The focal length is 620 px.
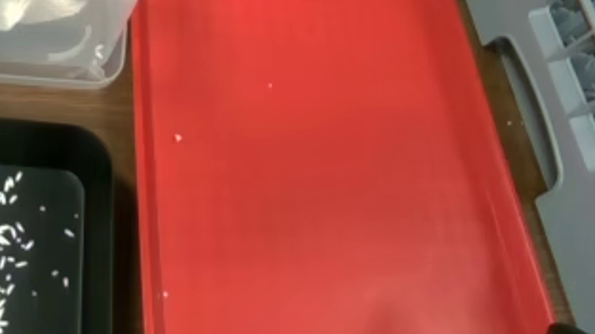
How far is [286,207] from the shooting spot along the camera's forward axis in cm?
41.8

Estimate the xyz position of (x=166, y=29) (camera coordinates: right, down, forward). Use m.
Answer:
(-0.095, -0.099, 0.435)

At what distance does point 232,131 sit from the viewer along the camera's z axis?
424 mm

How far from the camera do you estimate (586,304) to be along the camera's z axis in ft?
1.589

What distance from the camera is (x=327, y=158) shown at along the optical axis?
45.1 centimetres

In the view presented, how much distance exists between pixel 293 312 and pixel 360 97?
0.183m

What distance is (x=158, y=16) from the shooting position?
0.436 metres

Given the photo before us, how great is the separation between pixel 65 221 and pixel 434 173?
28.0 centimetres

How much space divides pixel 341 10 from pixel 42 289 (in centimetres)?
32.9

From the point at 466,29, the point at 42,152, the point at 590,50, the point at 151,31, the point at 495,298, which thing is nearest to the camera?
the point at 42,152

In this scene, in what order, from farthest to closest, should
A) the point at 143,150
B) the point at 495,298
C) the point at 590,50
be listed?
1. the point at 590,50
2. the point at 495,298
3. the point at 143,150

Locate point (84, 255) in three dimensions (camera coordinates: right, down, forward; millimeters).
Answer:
(-122, 50, 345)

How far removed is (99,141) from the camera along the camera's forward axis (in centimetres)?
33.5

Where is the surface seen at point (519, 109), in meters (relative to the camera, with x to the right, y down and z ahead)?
(0.197, -0.052, 0.567)

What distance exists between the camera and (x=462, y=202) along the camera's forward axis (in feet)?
1.611

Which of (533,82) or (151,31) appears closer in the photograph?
(151,31)

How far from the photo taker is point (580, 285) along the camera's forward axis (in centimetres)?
48.9

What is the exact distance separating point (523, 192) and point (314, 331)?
0.236 meters

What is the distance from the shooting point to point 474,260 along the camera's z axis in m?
0.472

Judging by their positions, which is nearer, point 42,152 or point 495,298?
point 42,152

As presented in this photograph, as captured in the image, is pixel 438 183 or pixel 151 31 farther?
pixel 438 183

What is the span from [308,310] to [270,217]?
6.4cm

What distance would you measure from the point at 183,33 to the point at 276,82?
7.8 centimetres
